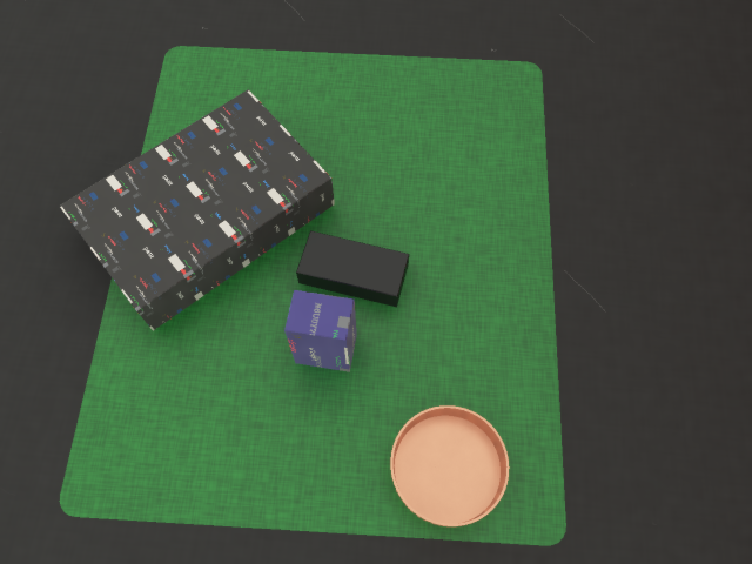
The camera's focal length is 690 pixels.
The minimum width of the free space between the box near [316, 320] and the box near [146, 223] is 8.6 cm.
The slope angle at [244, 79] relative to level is 0°.
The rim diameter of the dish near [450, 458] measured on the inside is 9.4 cm.
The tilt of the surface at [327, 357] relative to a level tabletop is 90°.
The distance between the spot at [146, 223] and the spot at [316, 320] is 19.9 cm.
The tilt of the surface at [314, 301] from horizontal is 0°.
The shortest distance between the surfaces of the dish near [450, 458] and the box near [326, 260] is 10.6 cm.
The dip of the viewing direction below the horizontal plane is 65°.
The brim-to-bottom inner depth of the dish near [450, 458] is 2.0 cm.
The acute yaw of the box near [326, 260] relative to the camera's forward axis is 75°.
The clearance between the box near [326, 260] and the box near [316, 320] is 3.7 cm.
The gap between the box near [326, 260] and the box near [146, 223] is 2.1 cm.
